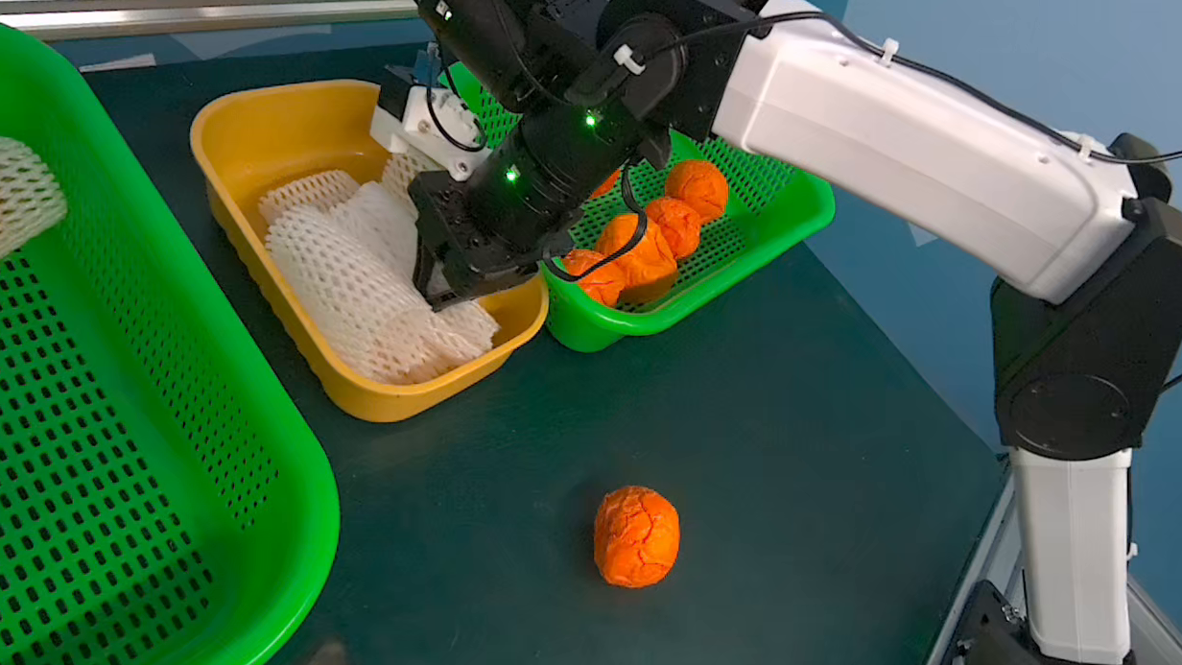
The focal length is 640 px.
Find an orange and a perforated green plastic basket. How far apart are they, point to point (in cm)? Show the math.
Orange: pixel (635, 526), depth ≈ 42.1 cm
Perforated green plastic basket: pixel (47, 498), depth ≈ 31.8 cm
Gap across the image ≈ 29.2 cm
Depth gap = 42.1 − 31.8 = 10.3 cm
Total distance = √(gap across the image² + depth gap²) = √(29.2² + 10.3²) = 31.0 cm
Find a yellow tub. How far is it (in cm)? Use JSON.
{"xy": [271, 134], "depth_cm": 46.1}
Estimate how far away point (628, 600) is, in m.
0.434
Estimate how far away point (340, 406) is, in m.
0.404
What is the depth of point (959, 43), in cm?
65.5
